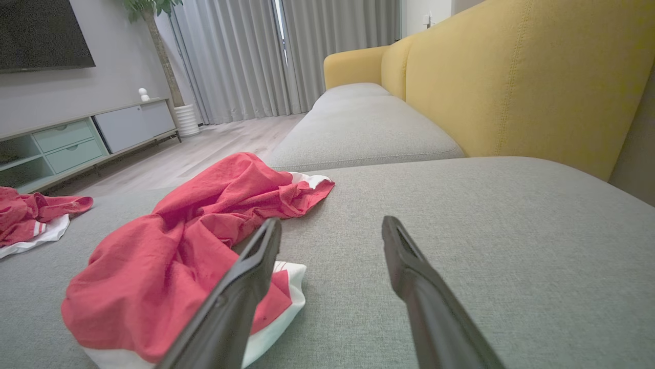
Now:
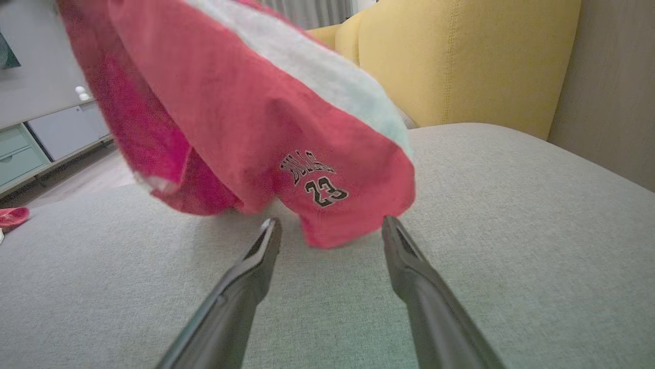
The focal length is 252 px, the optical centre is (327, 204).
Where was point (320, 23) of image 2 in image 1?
[367, 44]
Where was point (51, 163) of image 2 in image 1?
[109, 154]
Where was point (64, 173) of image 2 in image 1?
[119, 165]
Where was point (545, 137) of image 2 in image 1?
[607, 178]
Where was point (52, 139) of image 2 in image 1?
[114, 133]
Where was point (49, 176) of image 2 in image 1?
[106, 166]
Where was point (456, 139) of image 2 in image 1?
[514, 174]
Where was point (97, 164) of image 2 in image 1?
[149, 160]
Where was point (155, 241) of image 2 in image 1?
hidden
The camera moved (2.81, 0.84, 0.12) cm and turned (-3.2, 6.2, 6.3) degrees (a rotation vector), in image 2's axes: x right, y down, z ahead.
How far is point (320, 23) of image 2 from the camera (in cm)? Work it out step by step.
In image 1: (367, 44)
Lens distortion: small
Without the rotation = (367, 44) rotated by (3.2, -6.2, -6.3) degrees = (321, 23)
Shift in x = 321 - 320 = 1 px, too small to triangulate
Depth by eye ≈ 310.4 cm
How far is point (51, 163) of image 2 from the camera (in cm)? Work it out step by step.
In image 1: (109, 154)
Lens distortion: too large to triangulate
Depth by eye ≈ 178.2 cm
